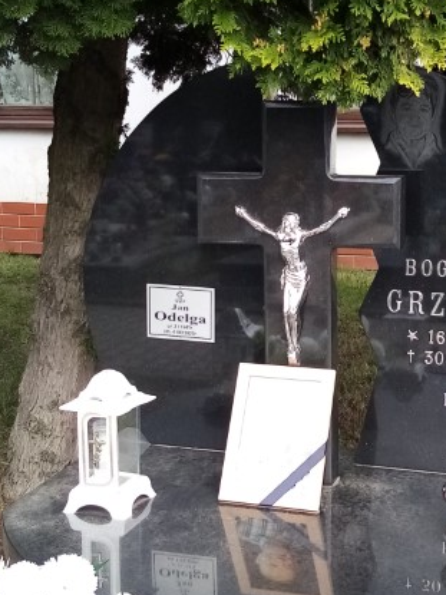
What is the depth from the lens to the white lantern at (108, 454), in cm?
154.4
